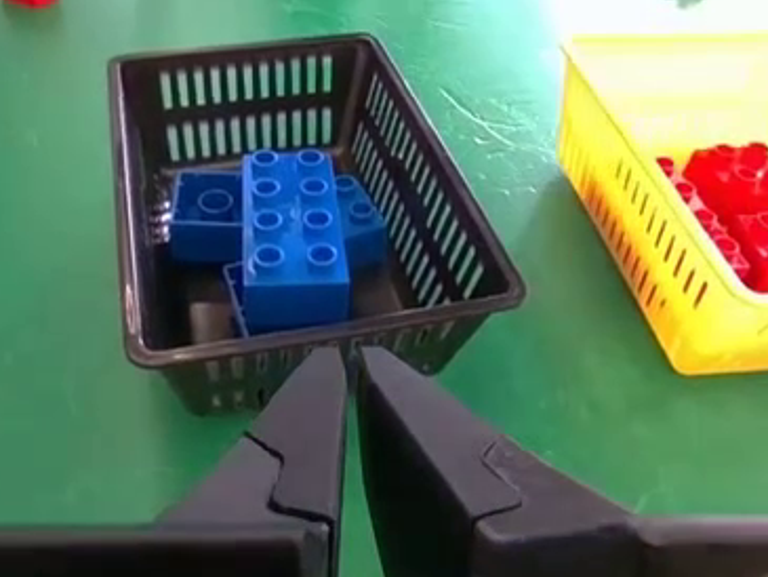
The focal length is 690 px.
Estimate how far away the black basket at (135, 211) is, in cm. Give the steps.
Real size ≈ 10.8 cm
Opposite edges: (118, 238), (478, 204)
Apparent size = √((478 − 118)² + (238 − 204)²) = 362 px
Depth = focal length × real size / apparent size = 690 × 10.8 / 362 = 20.6 cm
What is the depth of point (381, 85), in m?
0.271
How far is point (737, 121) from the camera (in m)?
0.314
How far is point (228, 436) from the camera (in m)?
0.218
